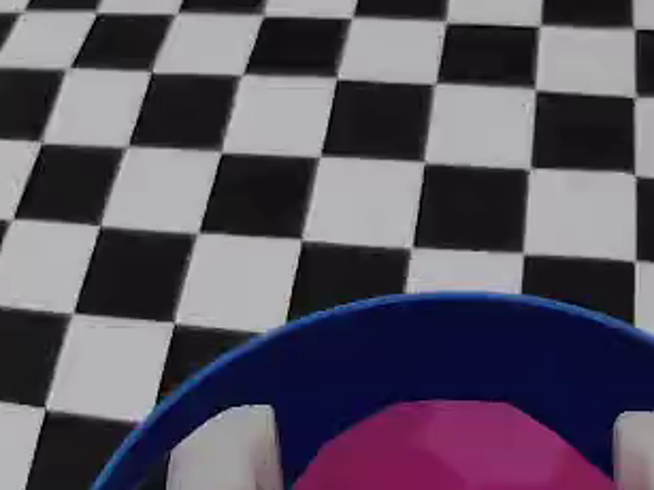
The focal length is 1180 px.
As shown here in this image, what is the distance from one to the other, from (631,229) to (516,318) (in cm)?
6.3

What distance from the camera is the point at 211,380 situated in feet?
0.506

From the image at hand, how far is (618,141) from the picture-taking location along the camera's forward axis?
222 mm

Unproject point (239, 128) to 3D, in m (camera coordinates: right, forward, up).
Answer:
(-0.018, 0.234, 0.023)

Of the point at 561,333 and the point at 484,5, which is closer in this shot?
the point at 561,333

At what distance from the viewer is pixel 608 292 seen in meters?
0.202

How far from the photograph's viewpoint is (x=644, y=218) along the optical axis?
0.691ft

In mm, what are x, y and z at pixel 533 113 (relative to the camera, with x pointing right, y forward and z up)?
(41, 228, 26)

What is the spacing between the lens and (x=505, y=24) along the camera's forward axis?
24.5cm

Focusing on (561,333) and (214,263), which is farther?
(214,263)

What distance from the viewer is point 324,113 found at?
0.234 m

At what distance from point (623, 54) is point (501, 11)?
0.028 meters

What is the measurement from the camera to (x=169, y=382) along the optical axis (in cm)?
20.0

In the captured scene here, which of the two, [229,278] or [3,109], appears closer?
[229,278]

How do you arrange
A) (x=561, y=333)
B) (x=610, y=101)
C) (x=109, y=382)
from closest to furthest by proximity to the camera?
(x=561, y=333), (x=109, y=382), (x=610, y=101)

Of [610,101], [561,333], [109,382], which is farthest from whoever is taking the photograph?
[610,101]

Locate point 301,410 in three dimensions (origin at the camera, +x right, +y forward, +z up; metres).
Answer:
(-0.004, 0.169, -0.024)

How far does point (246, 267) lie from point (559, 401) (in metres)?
0.070

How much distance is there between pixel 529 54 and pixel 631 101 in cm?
2.4

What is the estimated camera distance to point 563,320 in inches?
6.01

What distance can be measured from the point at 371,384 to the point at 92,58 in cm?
11.8

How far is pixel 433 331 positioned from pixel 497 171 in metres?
0.068

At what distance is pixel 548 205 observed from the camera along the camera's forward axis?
0.705ft
